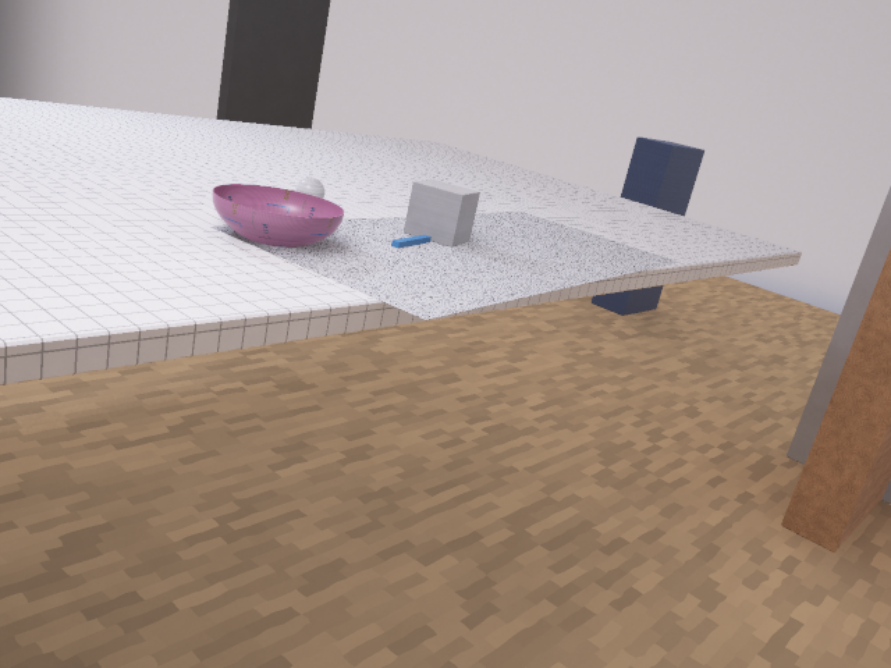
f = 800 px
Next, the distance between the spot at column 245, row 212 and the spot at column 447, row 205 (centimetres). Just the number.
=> 29
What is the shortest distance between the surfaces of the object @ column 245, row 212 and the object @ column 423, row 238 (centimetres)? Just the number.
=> 8
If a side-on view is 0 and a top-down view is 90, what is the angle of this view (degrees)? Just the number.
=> 18
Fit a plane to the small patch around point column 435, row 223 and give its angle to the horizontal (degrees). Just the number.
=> 90
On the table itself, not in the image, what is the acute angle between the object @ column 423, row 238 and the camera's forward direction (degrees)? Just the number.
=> 25
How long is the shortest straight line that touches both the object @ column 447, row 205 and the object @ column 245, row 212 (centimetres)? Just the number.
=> 14
